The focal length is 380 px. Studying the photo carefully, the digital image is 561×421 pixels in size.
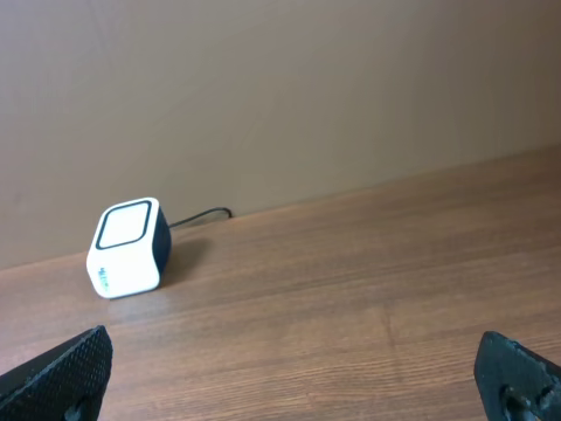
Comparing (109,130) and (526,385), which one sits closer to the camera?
(526,385)

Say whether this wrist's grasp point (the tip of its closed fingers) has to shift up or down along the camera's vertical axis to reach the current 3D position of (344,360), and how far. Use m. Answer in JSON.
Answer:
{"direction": "down", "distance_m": 0.093}

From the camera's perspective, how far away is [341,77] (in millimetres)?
550

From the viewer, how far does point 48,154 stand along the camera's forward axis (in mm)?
601

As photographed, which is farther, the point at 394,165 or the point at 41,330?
the point at 394,165

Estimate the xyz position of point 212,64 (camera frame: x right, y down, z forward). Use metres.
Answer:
(-0.097, -0.207, 0.542)

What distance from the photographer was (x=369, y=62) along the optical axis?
0.540 meters

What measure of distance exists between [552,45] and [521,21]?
61 millimetres

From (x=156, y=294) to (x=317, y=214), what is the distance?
254mm

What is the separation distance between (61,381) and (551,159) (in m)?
0.671

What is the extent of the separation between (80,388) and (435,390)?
265mm

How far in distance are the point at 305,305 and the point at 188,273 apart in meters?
0.193

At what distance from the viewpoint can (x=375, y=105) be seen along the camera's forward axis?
0.567 meters

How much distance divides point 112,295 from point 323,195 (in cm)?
34.6

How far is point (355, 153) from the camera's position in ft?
1.971

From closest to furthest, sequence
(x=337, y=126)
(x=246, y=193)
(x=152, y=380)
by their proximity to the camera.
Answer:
(x=152, y=380), (x=337, y=126), (x=246, y=193)

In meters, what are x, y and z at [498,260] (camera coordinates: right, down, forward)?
(0.228, 0.052, 0.387)

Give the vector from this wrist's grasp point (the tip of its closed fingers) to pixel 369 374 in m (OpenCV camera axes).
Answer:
(0.069, 0.098, 0.207)

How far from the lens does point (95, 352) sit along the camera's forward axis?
8.9cm

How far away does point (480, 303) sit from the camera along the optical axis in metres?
0.340

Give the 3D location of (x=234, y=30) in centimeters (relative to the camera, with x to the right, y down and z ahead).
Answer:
(-6.3, -24.7, 52.2)

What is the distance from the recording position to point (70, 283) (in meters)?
0.578

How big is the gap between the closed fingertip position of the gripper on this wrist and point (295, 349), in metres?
0.269

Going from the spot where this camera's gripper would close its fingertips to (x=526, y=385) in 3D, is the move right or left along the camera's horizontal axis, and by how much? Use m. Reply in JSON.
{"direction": "right", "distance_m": 0.046}

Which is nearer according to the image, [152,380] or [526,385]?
[526,385]

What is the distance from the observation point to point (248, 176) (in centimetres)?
61.7

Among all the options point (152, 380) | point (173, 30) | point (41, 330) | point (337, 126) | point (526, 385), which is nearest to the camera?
point (526, 385)
